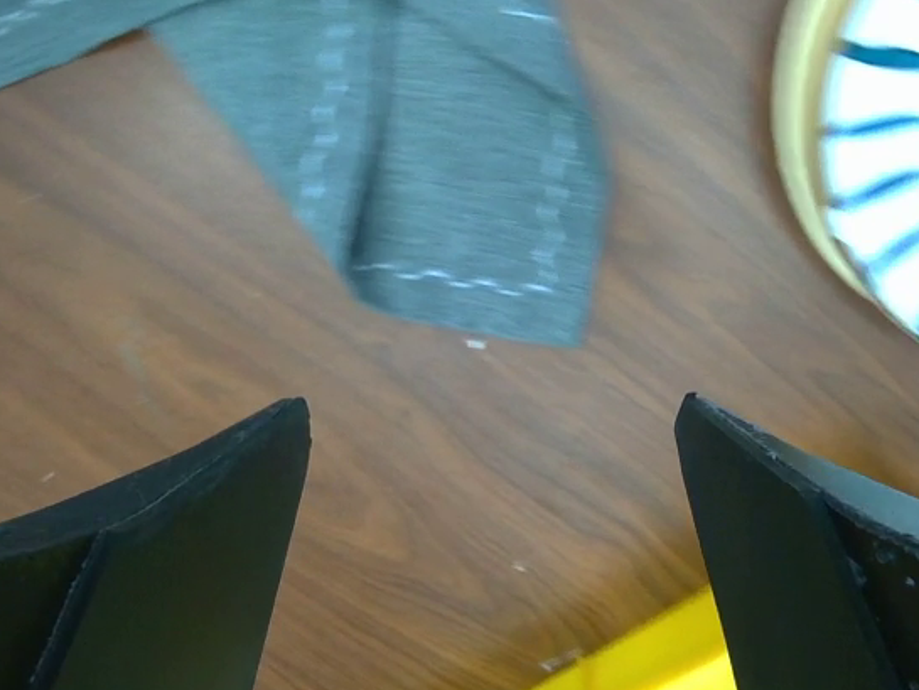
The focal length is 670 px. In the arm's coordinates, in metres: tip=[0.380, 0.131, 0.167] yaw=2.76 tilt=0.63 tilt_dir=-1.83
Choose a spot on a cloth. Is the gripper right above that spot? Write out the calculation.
Cloth: at (385, 54)
Where the gripper would land: (526, 286)
Gap right in the image ≈ -0.060 m
Gap up in the image ≈ 0.099 m
Image right, in the arm's axes = (cos(yaw), sin(yaw)) = (cos(2.76), sin(2.76)) = (-0.928, 0.372)
Image up, in the arm's axes = (-sin(yaw), cos(yaw)) = (-0.372, -0.928)
Move = gap right × image right + gap up × image up = -0.060 × (-0.928, 0.372) + 0.099 × (-0.372, -0.928) = (0.019, -0.114) m
Target = tip + move = (0.380, 0.131) + (0.019, -0.114) = (0.399, 0.017) m
Distance to move = √(0.019² + (-0.114)²) = 0.116 m
Lined up (within 0.02 m)? 0.116 ≥ 0.02, so no
